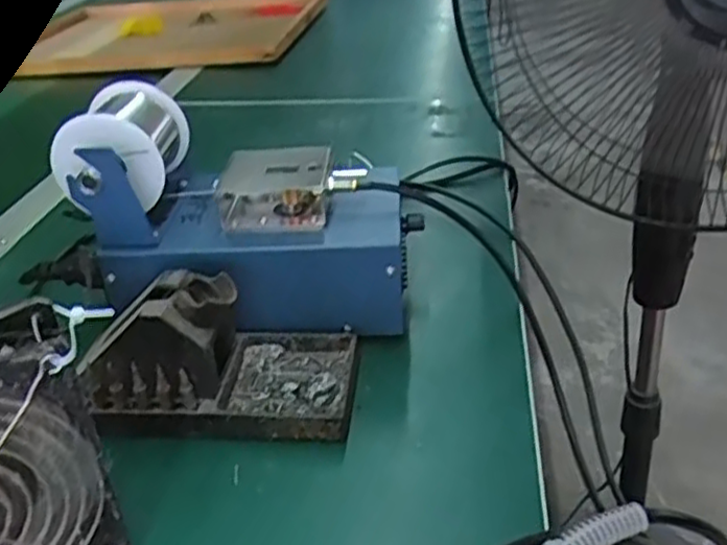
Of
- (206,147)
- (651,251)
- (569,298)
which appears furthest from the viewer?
(569,298)

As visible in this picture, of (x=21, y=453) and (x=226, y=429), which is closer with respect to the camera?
(x=21, y=453)

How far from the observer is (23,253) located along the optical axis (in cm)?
61.2

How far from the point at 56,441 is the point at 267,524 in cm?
11.2

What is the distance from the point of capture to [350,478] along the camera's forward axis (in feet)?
1.237

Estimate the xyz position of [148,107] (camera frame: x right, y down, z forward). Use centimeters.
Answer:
(-14.0, -10.8, 49.1)

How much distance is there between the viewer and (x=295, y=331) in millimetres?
457

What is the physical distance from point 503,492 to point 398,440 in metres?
0.064

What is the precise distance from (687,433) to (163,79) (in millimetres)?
1127

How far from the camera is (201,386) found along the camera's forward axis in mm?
396

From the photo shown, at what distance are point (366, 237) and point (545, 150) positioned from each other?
27.8 centimetres

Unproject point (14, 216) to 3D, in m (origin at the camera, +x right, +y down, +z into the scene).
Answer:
(-0.290, -0.046, 0.624)

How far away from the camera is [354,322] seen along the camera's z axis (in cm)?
45.8

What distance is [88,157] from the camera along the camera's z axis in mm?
417

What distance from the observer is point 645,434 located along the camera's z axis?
0.912 meters

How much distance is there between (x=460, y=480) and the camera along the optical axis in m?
0.364

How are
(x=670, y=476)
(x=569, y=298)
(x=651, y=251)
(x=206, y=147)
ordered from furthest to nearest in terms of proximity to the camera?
(x=569, y=298)
(x=670, y=476)
(x=206, y=147)
(x=651, y=251)

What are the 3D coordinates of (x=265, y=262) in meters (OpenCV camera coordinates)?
(-0.057, -0.006, 0.436)

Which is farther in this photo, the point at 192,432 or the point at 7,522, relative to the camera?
the point at 192,432

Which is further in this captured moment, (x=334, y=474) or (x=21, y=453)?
(x=334, y=474)

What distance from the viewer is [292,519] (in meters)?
0.357

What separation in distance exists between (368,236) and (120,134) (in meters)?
0.154

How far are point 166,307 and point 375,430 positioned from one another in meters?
0.128
